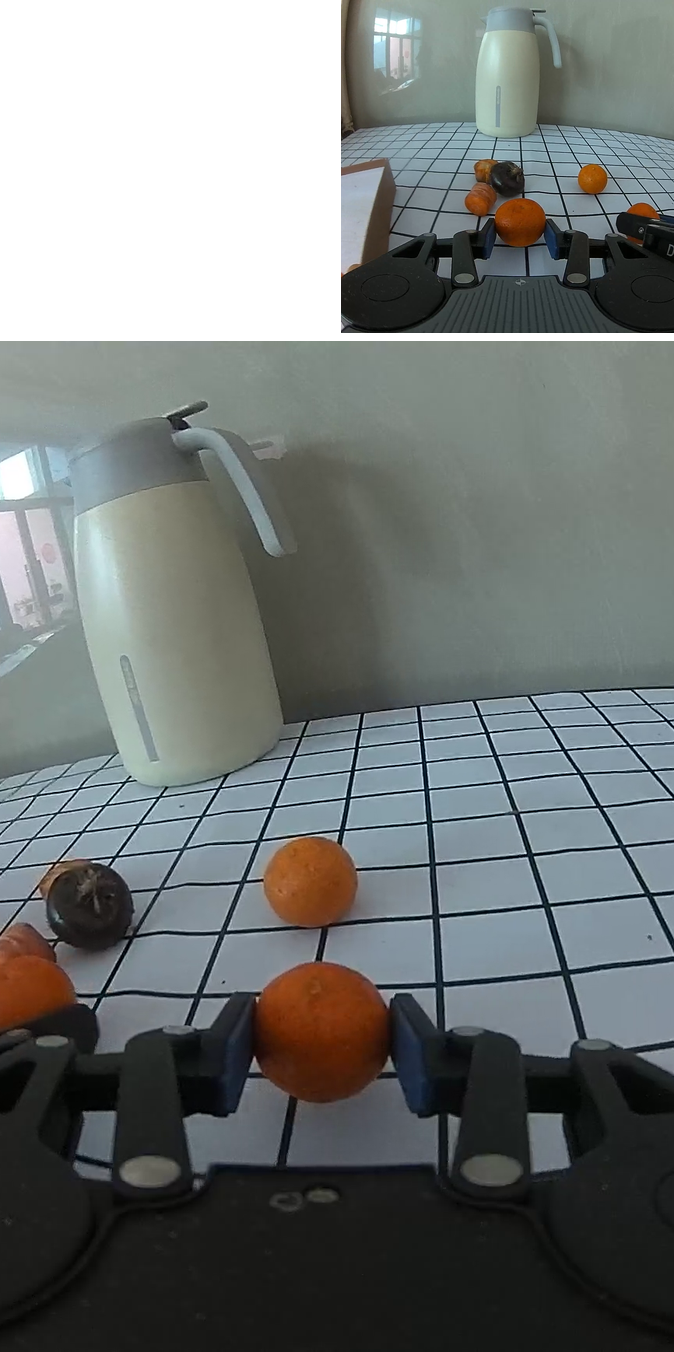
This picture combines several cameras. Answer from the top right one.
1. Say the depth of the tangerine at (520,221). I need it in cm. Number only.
13.0
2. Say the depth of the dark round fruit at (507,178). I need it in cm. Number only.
20.9
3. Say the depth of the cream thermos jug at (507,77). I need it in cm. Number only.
30.9
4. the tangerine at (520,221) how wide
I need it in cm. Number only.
3.7
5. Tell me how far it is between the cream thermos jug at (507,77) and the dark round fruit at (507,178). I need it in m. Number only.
0.205
